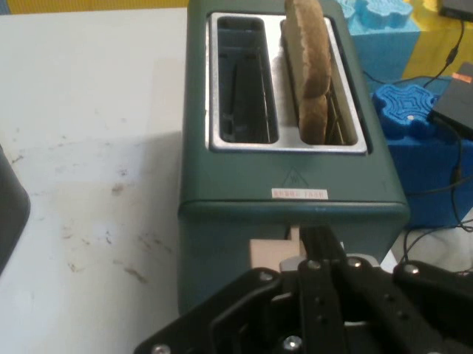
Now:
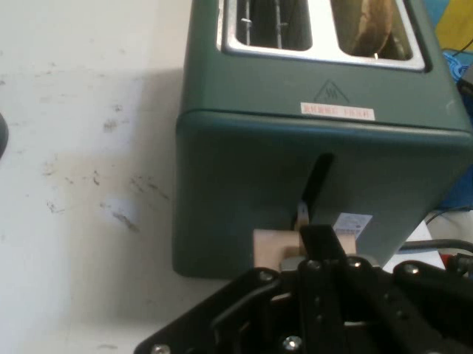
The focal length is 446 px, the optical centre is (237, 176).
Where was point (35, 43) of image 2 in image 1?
[46, 118]
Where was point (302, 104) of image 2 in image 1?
[273, 189]
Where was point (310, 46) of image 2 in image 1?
[278, 139]
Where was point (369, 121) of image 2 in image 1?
[323, 200]
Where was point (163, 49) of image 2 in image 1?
[159, 114]
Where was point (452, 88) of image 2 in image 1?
[389, 166]
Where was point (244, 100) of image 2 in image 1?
[228, 190]
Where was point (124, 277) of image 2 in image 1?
[138, 325]
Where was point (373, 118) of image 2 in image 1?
[327, 197]
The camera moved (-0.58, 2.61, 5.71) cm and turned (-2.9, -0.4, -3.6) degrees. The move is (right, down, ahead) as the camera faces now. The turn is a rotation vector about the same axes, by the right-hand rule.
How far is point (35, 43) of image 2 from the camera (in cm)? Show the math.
Same point in image 1: (46, 118)
Lens distortion: small
Corrected for the turn = (46, 118) rotated by (2.9, 0.4, 3.6) degrees = (53, 83)
Disparity in y = 83 - 43 = 40 px
Pixels from centre = 83 - 176 = -93 px
Depth = (focal length × move down - pixels from centre × move ahead) / disparity = (446 × 2.61 - (-93) × 5.71) / 40 = (1164.06 - (-531.03)) / 40 = 1695.09 / 40 = 42.4 cm
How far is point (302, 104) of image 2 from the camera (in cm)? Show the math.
Same point in image 1: (273, 189)
Lens distortion: small
Corrected for the turn = (273, 189) rotated by (2.9, 0.4, 3.6) degrees = (276, 169)
Disparity in y = 169 - 104 = 65 px
Pixels from centre = 169 - 176 = -7 px
Depth = (focal length × move down - pixels from centre × move ahead) / disparity = (446 × 2.61 - (-7) × 5.71) / 65 = (1164.06 - (-39.97)) / 65 = 1204.03 / 65 = 18.5 cm
